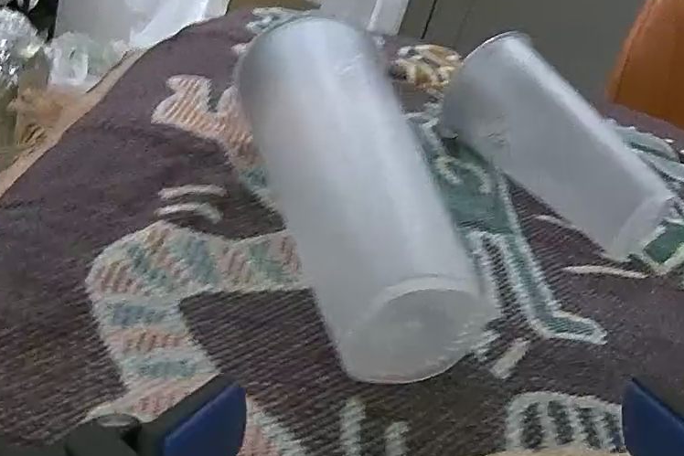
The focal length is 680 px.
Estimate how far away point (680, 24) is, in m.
0.92
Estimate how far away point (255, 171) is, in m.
0.35
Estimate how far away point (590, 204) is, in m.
0.40
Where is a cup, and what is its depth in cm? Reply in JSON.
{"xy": [507, 100], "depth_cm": 41.1}
